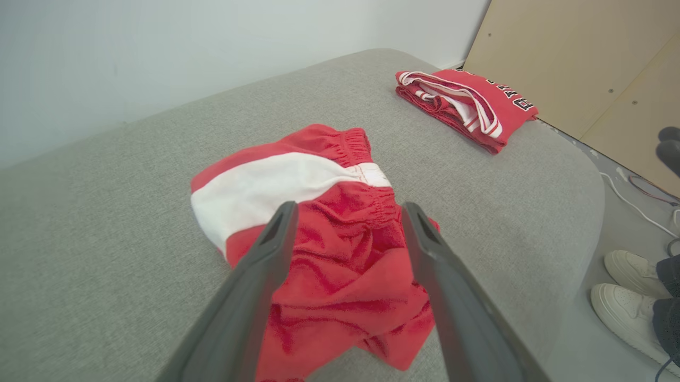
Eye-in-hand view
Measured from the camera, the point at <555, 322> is 22.1 cm away.
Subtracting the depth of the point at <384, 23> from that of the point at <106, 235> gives -52.0 cm.
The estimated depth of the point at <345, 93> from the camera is 38.0 cm.
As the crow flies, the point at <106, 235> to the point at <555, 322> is 39.2 cm.
